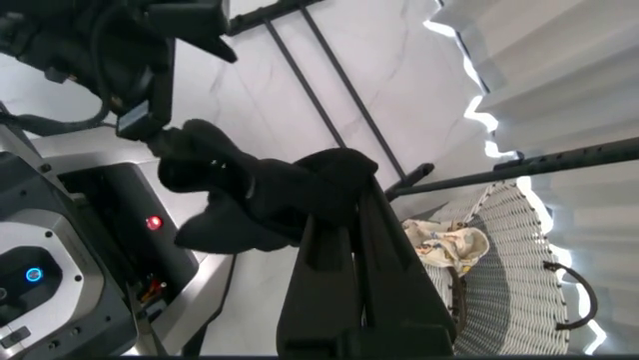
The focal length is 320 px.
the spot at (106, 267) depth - 40.2 cm
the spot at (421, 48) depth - 126.4 cm
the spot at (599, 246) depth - 122.1 cm
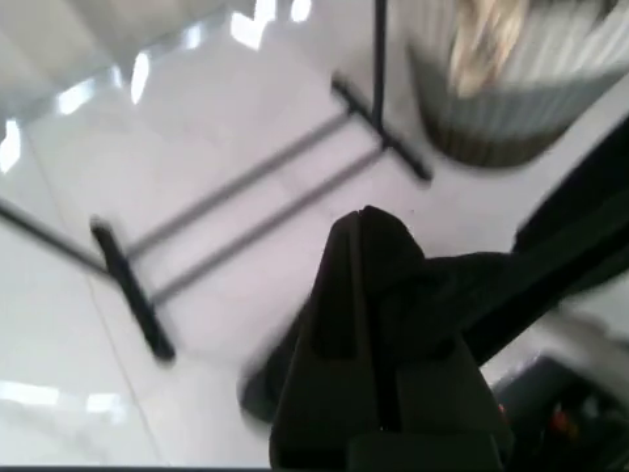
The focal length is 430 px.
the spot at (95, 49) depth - 119.6 cm
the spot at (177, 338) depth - 92.7 cm
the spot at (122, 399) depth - 88.3 cm
